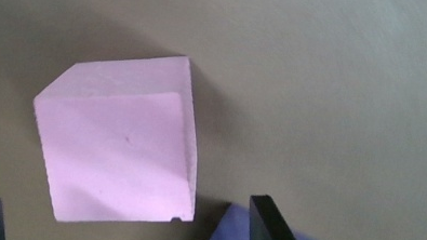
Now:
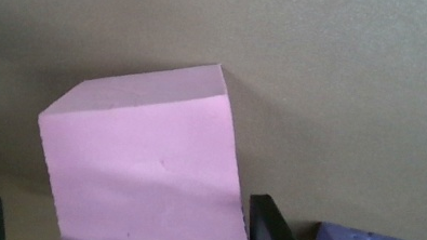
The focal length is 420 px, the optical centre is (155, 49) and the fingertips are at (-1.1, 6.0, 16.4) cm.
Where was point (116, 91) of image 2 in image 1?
[98, 78]
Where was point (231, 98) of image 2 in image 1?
[192, 87]
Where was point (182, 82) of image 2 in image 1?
[152, 74]
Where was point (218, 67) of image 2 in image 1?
[186, 59]
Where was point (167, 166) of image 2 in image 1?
[131, 143]
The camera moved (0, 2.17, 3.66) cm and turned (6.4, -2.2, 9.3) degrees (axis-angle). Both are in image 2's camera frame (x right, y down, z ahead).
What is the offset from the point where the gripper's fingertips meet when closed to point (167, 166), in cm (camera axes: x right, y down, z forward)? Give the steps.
Match in image 1: (131, 143)
Lens distortion: small
Corrected for the turn = (131, 143) rotated by (-6.4, 2.2, -9.3) degrees = (166, 195)
Shift in y = 195 - 166 = 29 px
Pixels from centre = 195 - 49 = 146 px
Depth = (focal length * move down - pixels from centre * move ahead) / shift = (420 * 2.17 - 146 * 3.66) / 29 = (911.4 - 534.36) / 29 = 377.04 / 29 = 13.0 cm
Right of the camera = (x - centre x) * depth / focal length = (167 - 155) * 13.0 / 420 = 0.4 cm
Down from the camera = (y - centre y) * depth / focal length = (166 - 49) * 13.0 / 420 = 3.6 cm
Offset = (right, down, depth) - fingertips = (0.4, 3.6, 13.0) - (-1.1, 6.0, 16.4) = (1.5, -2.4, -3.4) cm
Would closing now pinch that exact spot? no
